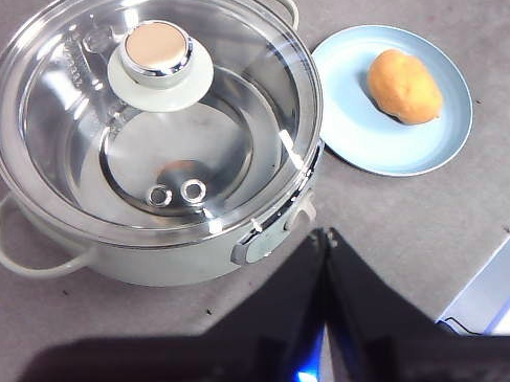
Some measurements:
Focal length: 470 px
**Suppose you trimmed away the right half of the picture. Would most of the orange-brown oval potato remain?**
no

**Suppose the image is cut down the middle and the two halves trade places. Would the orange-brown oval potato then sit in the left-hand half?**
yes

**If a background remover erased everything farther away than the nearer of the orange-brown oval potato and the lid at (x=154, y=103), would the orange-brown oval potato be erased?**
yes

**Pushing it away from the image centre, which direction does the lid go: left or right?**
left

